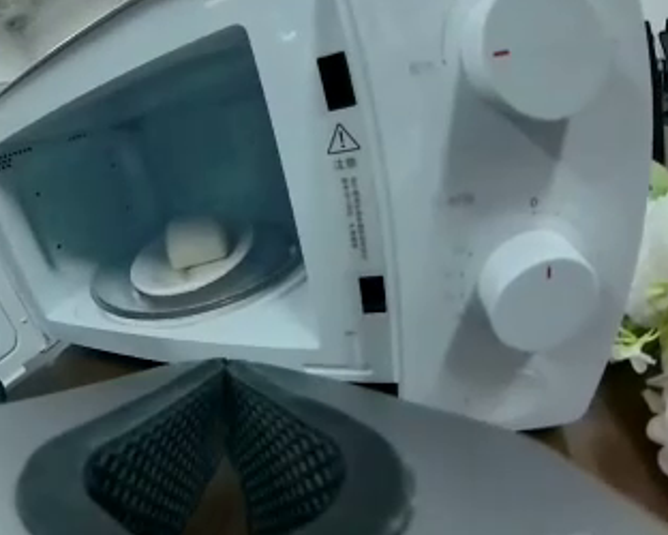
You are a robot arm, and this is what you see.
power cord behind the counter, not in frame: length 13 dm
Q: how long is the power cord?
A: 13 dm
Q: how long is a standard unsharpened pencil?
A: A standard new pencil is about 19 cm long.
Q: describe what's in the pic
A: A gripper with dark textured fingers is in front of an open white microwave that has a plate with a pale item inside, with some flowers off to the right.
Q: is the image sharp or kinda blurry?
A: It's somewhat soft and blurry, especially inside the microwave.
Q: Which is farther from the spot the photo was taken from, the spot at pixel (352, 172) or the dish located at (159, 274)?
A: the dish located at (159, 274)
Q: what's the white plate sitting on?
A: the round turntable
